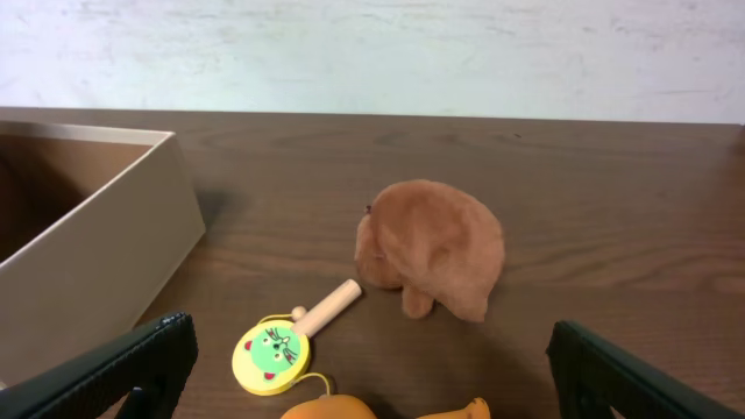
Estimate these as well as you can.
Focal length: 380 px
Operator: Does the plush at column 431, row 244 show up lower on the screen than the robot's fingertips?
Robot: No
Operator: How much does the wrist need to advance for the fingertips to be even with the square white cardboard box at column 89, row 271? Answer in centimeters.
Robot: 11.8 cm
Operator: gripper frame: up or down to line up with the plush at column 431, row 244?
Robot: Down
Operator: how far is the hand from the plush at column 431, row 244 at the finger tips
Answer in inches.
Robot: 6.2 in
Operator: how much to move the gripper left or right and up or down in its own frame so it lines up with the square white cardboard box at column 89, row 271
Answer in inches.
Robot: Left by 6.7 in, down by 2.3 in
